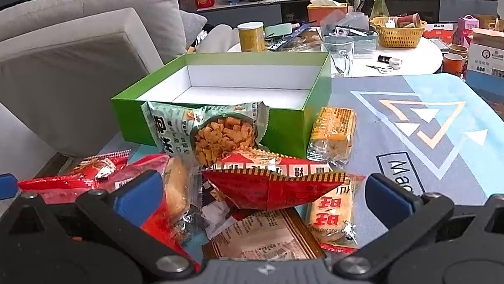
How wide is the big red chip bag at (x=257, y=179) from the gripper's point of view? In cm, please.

4.1 centimeters

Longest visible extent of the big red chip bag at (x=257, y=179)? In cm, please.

8.3 centimeters

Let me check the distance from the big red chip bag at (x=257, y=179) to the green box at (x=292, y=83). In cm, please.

31.2 centimeters

